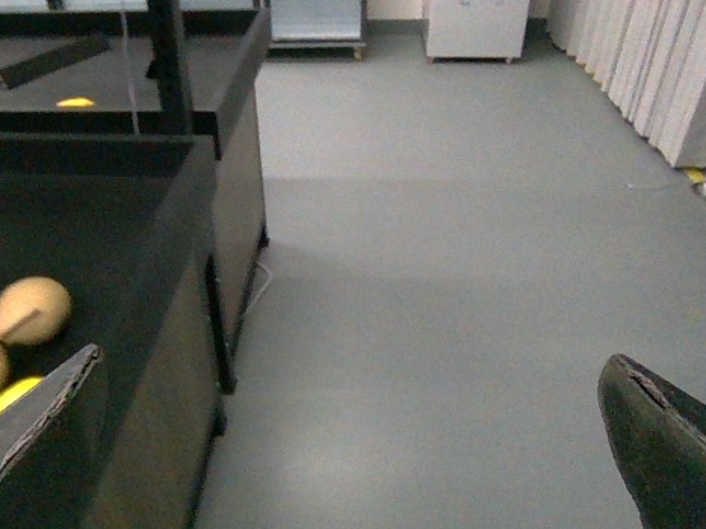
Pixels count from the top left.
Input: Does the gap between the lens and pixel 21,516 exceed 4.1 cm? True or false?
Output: True
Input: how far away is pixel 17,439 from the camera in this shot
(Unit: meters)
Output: 0.073 m
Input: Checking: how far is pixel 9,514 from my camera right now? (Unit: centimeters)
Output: 7.1 cm
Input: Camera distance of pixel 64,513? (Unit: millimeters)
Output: 85 mm
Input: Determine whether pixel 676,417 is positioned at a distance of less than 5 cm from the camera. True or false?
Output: False
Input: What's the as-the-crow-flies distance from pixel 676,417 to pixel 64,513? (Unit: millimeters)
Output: 87 mm
